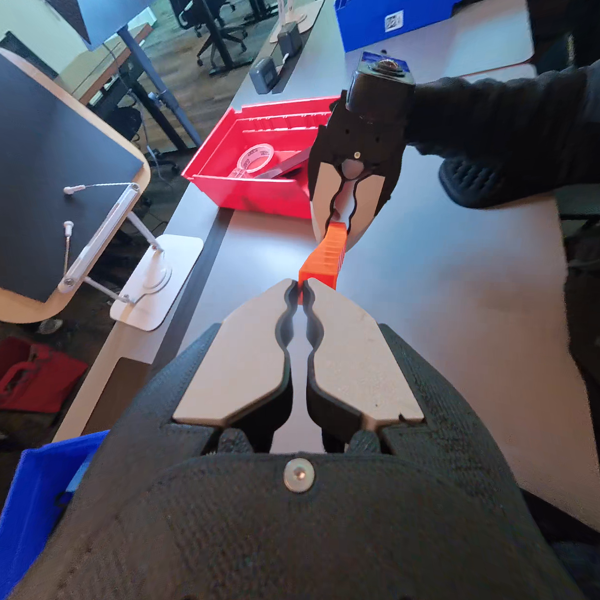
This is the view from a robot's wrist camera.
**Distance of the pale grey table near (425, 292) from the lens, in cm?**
About 37 cm from the camera.

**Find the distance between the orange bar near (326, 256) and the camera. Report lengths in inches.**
Looks like 7 in.

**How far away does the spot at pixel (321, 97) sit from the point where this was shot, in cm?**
Looks like 49 cm.

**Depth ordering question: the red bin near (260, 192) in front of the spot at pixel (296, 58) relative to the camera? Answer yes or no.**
yes

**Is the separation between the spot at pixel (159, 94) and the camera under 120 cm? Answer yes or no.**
yes

